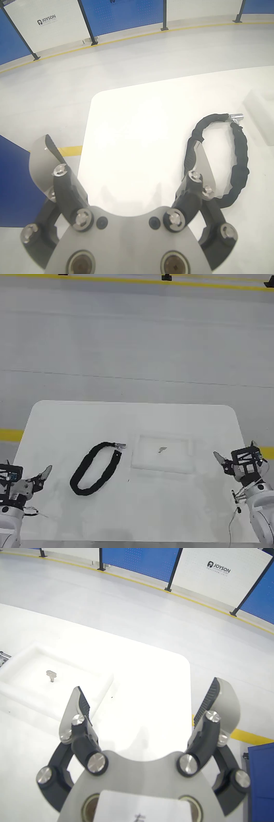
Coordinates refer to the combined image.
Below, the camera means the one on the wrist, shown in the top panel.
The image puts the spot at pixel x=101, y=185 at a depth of 12 inches.
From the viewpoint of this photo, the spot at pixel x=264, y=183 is 10 inches away.
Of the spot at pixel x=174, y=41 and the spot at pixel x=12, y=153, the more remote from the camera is the spot at pixel x=174, y=41.
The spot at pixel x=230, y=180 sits 11 inches from the camera.
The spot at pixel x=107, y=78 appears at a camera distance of 69 inches.
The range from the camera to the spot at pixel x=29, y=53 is 100 inches.
